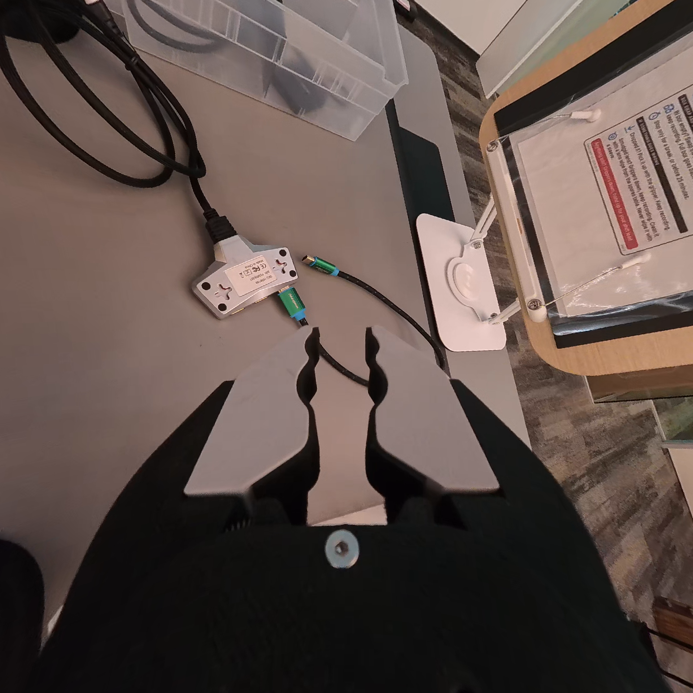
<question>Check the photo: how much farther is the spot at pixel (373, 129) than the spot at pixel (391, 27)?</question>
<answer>With the spot at pixel (391, 27) set to zero depth, the spot at pixel (373, 129) sits at 8.7 centimetres.</answer>
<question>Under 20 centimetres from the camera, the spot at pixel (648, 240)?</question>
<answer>no</answer>
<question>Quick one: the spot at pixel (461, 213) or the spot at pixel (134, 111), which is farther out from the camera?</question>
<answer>Of the spot at pixel (134, 111) and the spot at pixel (461, 213), the more distant from the viewpoint is the spot at pixel (461, 213).</answer>
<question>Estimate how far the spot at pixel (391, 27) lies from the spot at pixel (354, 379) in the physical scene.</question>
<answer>distance from the spot at pixel (354, 379) to the spot at pixel (391, 27) is roughly 44.6 centimetres</answer>
